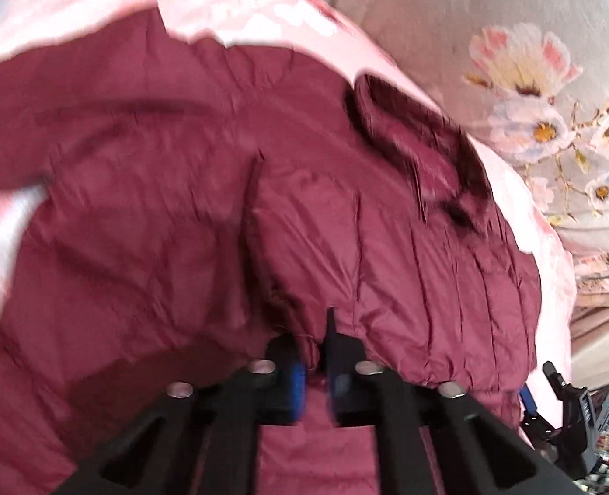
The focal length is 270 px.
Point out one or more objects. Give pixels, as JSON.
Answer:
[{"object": "pink blanket", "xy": [238, 9]}, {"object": "flowered grey cloth", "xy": [557, 105]}]

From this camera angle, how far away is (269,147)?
17.6 cm

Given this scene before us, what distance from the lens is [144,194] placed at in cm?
12.2

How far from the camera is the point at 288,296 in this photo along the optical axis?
0.119 m

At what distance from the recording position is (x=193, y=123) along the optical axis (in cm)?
15.0

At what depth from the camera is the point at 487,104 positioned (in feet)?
1.215

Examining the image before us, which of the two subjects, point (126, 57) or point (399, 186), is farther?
point (399, 186)

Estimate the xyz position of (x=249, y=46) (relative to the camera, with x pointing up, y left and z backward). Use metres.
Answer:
(0.195, 0.056, -0.204)

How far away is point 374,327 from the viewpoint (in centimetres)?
16.1

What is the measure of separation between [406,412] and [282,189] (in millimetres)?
133

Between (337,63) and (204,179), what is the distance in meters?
0.277

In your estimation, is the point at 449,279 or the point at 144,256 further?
the point at 449,279

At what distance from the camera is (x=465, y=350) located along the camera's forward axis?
193 mm

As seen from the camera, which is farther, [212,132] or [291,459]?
[212,132]

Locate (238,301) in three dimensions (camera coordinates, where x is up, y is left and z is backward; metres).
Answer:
(-0.027, 0.033, -0.132)

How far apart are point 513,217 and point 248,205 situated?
1.766ft

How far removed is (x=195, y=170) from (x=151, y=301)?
77mm

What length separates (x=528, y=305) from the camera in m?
0.253
